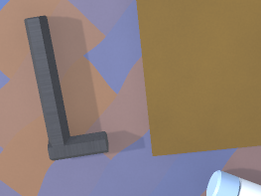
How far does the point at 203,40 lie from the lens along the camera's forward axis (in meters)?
0.173

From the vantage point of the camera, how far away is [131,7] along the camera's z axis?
17.5cm

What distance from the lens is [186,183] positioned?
19.0 centimetres

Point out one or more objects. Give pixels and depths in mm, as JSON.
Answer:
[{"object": "tile", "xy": [235, 54], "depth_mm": 174}, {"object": "hex key", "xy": [55, 98], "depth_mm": 176}]

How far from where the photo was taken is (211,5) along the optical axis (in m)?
0.170
